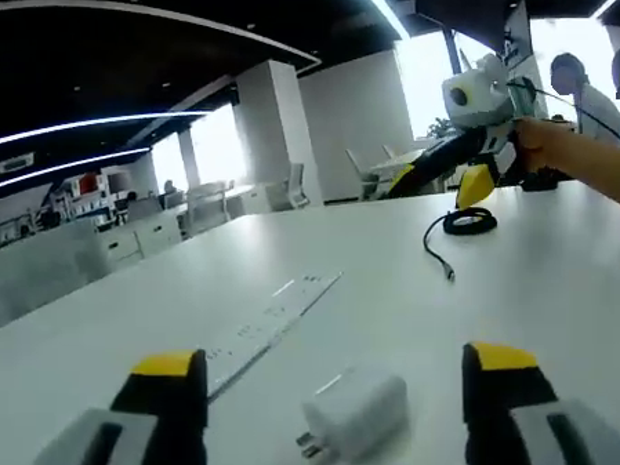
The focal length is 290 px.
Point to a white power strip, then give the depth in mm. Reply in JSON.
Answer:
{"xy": [272, 324], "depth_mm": 282}

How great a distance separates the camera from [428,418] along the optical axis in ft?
0.439

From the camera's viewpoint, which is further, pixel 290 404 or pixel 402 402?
pixel 290 404

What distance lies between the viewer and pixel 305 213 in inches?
33.36

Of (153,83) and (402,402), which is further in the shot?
(153,83)

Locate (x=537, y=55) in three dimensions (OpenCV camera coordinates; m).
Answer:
(3.443, -2.658, 2.779)

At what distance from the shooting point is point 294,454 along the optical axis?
131 millimetres

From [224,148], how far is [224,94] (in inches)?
41.17

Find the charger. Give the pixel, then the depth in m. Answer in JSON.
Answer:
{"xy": [355, 413], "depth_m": 0.117}

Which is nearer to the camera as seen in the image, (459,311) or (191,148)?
(459,311)

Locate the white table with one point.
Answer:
(599, 300)

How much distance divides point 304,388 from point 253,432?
5.1 centimetres

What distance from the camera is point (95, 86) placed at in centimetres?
288.4

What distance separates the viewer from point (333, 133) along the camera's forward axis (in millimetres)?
4799

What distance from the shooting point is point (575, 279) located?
0.194 meters

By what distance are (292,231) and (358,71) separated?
459.7 cm

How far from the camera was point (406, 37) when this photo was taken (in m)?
3.587

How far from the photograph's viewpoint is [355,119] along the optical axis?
14.914ft

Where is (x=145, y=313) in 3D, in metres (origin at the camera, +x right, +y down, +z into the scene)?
(-0.237, 0.119, 0.360)

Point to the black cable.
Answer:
[472,221]

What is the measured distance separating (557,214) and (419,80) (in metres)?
4.391
